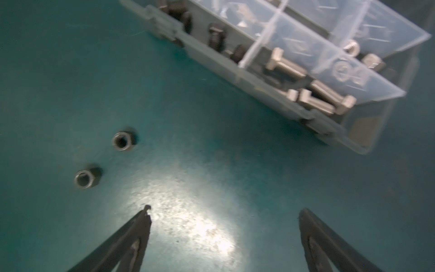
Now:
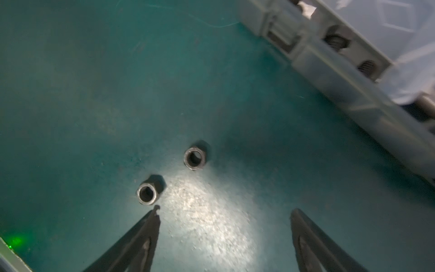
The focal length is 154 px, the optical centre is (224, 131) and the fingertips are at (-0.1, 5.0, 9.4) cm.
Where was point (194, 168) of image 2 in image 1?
[122, 149]
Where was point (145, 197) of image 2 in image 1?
[82, 182]
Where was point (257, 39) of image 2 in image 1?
[162, 41]
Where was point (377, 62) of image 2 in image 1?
[245, 44]
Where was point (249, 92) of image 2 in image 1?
[163, 82]
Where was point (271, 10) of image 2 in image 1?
[152, 17]
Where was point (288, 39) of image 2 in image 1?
[172, 36]
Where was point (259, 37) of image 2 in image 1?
[162, 39]
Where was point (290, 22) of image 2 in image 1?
[165, 24]
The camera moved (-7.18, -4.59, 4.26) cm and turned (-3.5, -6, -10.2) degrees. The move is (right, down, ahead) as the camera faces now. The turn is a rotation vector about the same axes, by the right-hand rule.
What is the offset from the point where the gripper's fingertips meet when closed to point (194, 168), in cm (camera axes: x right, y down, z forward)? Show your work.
In image 1: (122, 149)
Lens distortion: small
Without the rotation = (122, 149) rotated by (3.5, 6, 10.2) degrees = (143, 123)
Shift in x = 143 - 194 = -51 px
Pixels from centre = 143 - 224 = -81 px
Depth = (focal length * move right - pixels from centre * move ahead) / shift = (154 * (-7.18) - (-81) * 4.26) / (-51) = (-1105.72 - (-345.06)) / (-51) = -760.66 / (-51) = 14.9 cm
Right of the camera ≈ -2.9 cm
Down from the camera ≈ 3.4 cm
Offset = (right, down, depth) - fingertips = (-2.9, 3.4, 14.9) - (-0.1, 5.0, 9.4) = (-2.8, -1.6, 5.5) cm
Would the fingertips close on that exact spot? no
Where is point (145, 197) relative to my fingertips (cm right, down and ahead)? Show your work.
In image 1: (82, 182)
Lens distortion: small
Without the rotation = (82, 182) rotated by (3.5, 6, 10.2) degrees = (106, 146)
Shift in y = 146 - 197 = -51 px
Pixels from centre = 146 - 131 = 15 px
Depth = (focal length * move down - pixels from centre * move ahead) / shift = (154 * (-4.59) - 15 * 4.26) / (-51) = (-706.86 - 63.9) / (-51) = -770.76 / (-51) = 15.1 cm
Right of the camera ≈ -7.8 cm
Down from the camera ≈ 6.1 cm
Offset = (right, down, depth) - fingertips = (-7.8, 6.1, 15.1) - (-0.1, 5.0, 9.4) = (-7.7, 1.1, 5.7) cm
Would the fingertips close on that exact spot? no
